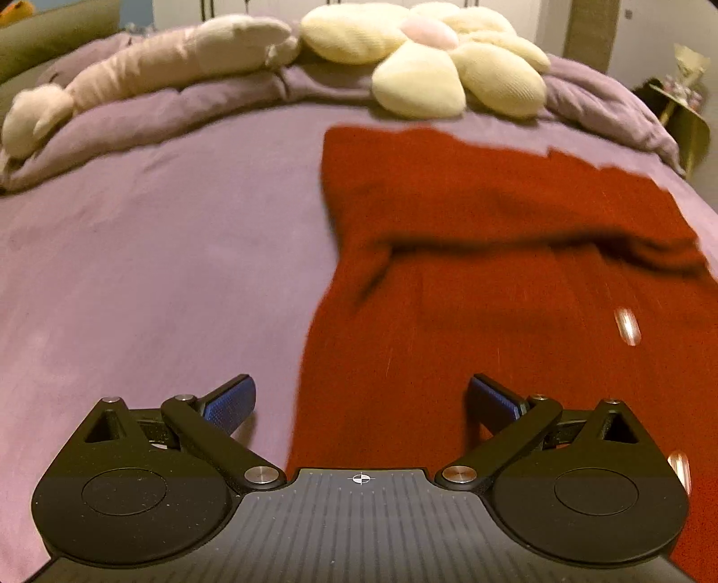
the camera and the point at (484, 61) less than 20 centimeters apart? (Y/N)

N

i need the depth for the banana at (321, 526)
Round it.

not in view

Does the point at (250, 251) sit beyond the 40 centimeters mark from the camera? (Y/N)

N

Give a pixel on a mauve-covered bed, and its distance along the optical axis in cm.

(157, 251), 25 centimeters

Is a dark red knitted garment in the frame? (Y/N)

Y

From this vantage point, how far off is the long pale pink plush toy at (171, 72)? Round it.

roughly 42 centimeters

